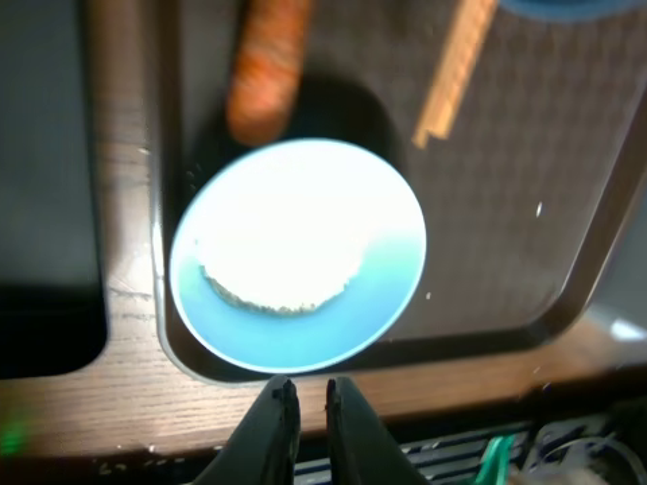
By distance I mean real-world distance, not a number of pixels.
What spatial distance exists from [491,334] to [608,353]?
14.3cm

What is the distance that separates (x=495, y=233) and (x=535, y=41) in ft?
0.374

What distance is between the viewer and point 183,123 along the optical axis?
20.2 cm

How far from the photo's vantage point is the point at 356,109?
0.224 m

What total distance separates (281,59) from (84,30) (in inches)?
3.23

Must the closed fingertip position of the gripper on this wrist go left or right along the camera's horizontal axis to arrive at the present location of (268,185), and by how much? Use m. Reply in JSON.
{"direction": "left", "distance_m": 0.023}

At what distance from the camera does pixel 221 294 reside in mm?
231

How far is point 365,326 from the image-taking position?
237 mm

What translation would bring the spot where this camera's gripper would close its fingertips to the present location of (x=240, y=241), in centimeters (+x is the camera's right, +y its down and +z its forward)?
(-3.8, -3.4, 12.7)

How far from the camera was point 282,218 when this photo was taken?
224 millimetres

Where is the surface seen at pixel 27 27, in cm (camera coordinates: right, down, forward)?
(-11.8, -8.6, 16.9)

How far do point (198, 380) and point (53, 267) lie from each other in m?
0.110

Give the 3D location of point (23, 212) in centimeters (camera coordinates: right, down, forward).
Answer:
(-14.0, -1.4, 19.7)

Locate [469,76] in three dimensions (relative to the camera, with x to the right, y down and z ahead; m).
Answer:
(0.077, -0.088, 0.234)

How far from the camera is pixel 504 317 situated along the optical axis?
1.069 ft

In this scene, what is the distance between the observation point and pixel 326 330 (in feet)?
0.800

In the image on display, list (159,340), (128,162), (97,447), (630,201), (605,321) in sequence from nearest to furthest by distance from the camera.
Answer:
(128,162) < (159,340) < (97,447) < (630,201) < (605,321)

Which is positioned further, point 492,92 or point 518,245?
point 518,245

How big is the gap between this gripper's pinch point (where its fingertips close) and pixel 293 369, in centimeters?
13.4

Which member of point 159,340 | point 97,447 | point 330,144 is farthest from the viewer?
point 97,447

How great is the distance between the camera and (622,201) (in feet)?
0.970

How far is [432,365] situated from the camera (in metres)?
0.311

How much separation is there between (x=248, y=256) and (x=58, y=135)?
0.338ft

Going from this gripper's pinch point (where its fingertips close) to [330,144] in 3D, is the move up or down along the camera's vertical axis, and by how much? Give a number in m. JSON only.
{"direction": "up", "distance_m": 0.074}

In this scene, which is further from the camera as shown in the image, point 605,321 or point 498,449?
point 498,449

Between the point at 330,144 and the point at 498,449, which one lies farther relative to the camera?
the point at 498,449

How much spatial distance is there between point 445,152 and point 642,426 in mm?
320
